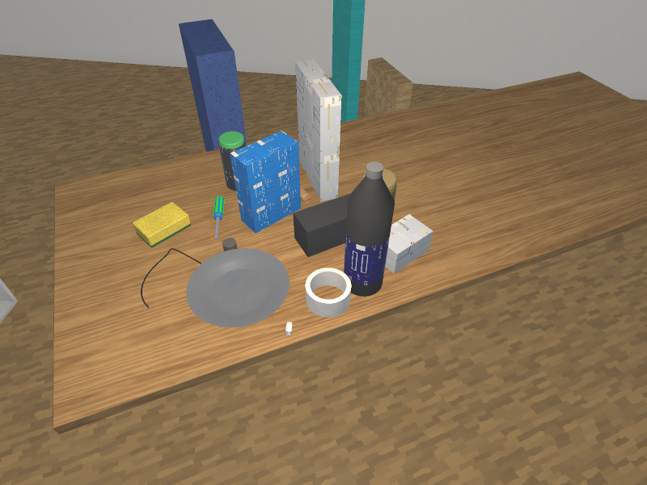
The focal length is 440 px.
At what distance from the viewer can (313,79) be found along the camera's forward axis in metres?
1.047

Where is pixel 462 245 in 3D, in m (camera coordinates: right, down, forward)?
(0.337, 0.007, 1.082)

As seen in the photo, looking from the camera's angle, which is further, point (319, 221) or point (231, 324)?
point (319, 221)

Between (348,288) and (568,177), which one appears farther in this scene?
(568,177)

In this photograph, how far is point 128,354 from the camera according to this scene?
0.867m

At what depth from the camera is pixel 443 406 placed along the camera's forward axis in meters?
1.693

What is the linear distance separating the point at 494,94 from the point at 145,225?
129.2 centimetres

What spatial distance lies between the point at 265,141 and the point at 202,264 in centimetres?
31.6

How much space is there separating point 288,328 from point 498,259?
523 mm

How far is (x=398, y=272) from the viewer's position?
1020 millimetres

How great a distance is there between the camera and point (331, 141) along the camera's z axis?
1.072 m

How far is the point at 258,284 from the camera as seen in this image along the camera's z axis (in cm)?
98.8

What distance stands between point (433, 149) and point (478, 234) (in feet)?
1.248

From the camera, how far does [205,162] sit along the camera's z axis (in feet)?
4.326

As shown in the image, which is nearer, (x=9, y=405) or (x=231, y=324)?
(x=231, y=324)

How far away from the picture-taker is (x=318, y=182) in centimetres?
116.9

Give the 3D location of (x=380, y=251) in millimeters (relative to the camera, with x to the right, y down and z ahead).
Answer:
(113, 18, 879)
